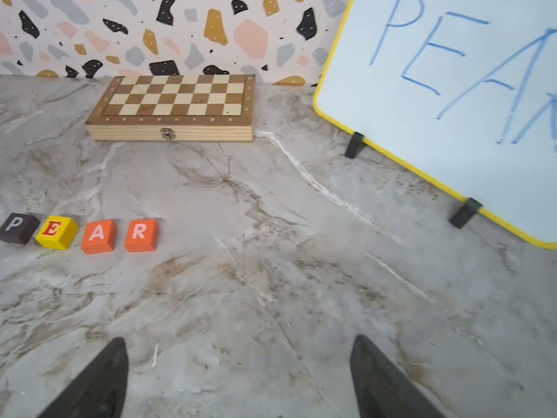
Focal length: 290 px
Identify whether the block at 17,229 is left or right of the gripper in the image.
left
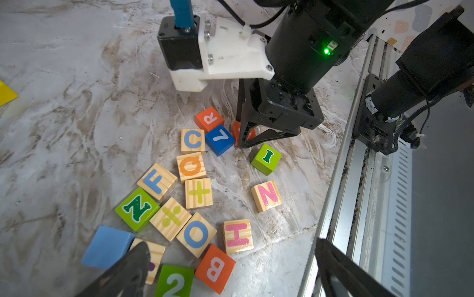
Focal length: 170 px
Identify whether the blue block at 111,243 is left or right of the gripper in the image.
left
